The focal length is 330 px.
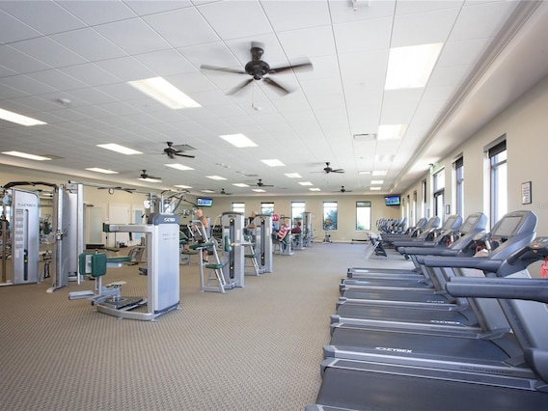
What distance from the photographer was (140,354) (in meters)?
2.92

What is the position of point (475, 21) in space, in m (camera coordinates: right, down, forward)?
(1.82, -1.66, 3.04)

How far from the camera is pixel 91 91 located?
181 inches

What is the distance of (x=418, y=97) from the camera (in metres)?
4.90

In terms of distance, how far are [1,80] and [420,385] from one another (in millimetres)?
5728

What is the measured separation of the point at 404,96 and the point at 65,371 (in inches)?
203

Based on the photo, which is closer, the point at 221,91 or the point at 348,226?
the point at 221,91

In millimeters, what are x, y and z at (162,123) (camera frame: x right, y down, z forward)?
(-2086, -1542, 6052)

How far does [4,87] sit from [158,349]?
167 inches

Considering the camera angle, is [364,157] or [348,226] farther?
[348,226]

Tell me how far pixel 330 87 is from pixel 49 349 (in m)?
4.41

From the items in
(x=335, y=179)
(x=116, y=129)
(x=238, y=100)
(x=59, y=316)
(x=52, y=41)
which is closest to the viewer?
(x=52, y=41)

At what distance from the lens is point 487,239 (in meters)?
2.87

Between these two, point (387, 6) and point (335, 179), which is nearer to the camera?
point (387, 6)

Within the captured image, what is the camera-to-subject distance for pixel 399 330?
3.21m

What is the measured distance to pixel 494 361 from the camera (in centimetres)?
245

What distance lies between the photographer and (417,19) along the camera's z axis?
3.00m

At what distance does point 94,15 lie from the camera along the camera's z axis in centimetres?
290

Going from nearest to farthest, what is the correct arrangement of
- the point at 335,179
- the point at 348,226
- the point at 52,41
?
the point at 52,41, the point at 335,179, the point at 348,226

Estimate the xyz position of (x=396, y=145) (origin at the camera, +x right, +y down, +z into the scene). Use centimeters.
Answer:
(288, -143, 788)

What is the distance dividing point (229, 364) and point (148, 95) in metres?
3.87

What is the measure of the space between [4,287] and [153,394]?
5.19 metres

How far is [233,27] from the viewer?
10.2 ft
